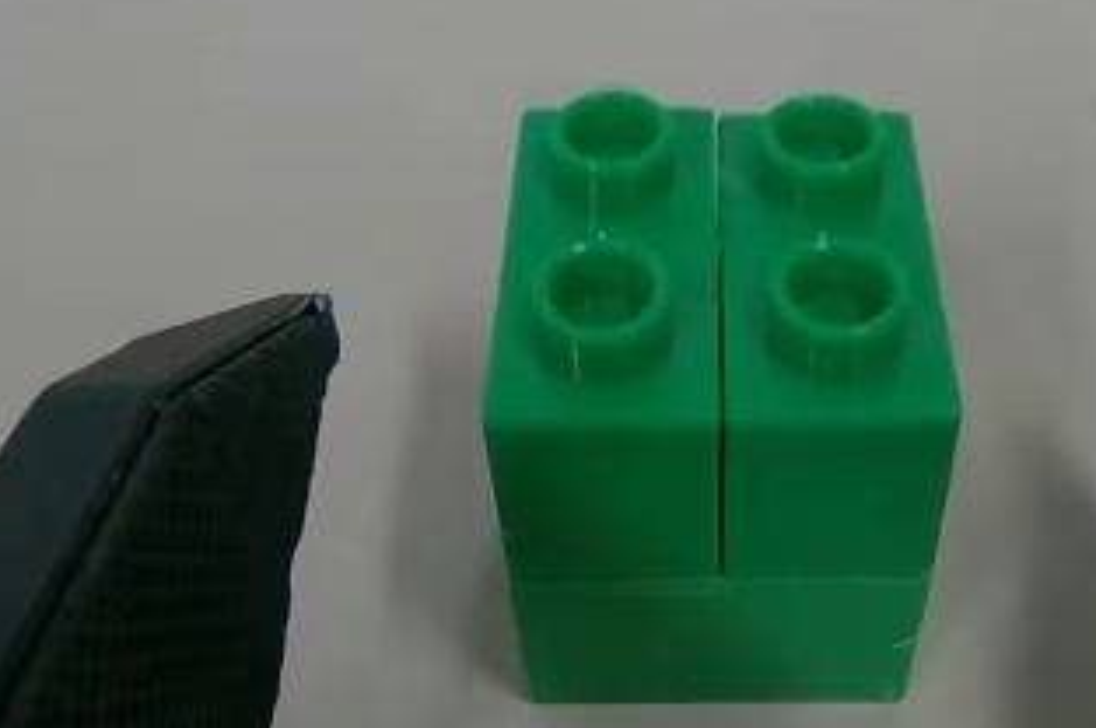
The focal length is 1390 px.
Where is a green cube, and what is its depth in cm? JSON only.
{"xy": [607, 309], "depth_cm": 10.0}
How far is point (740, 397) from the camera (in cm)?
9.3
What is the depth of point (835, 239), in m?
0.10
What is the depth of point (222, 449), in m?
0.08
